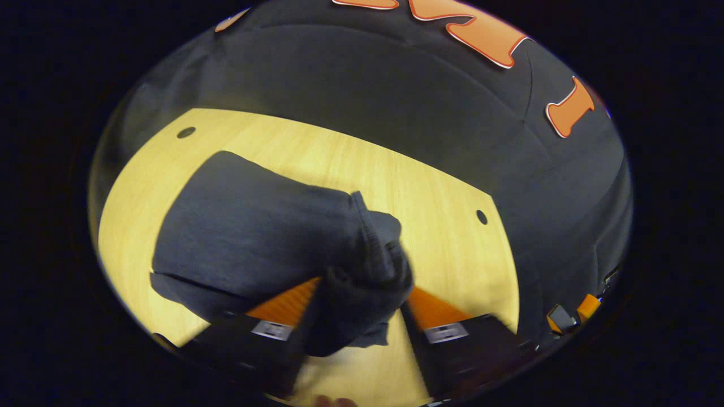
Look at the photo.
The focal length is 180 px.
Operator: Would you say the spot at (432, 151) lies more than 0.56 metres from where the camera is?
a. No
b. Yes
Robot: a
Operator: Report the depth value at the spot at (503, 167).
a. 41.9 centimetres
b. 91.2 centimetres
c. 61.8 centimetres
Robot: a
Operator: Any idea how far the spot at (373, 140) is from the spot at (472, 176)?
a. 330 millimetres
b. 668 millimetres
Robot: a
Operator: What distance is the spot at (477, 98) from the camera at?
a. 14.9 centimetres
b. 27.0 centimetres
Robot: b
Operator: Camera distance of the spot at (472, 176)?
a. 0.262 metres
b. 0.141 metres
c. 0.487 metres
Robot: c
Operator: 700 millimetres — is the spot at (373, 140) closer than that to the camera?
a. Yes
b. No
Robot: a
